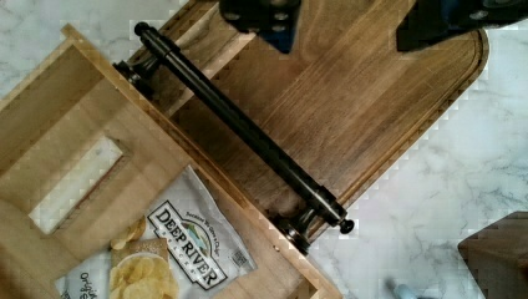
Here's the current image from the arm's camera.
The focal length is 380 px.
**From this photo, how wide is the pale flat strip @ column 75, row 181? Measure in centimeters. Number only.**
3.0

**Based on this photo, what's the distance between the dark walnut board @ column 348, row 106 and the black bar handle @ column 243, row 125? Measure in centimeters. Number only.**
14.0

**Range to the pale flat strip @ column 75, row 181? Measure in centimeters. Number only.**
40.0

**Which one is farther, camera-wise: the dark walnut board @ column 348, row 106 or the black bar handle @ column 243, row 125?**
dark walnut board

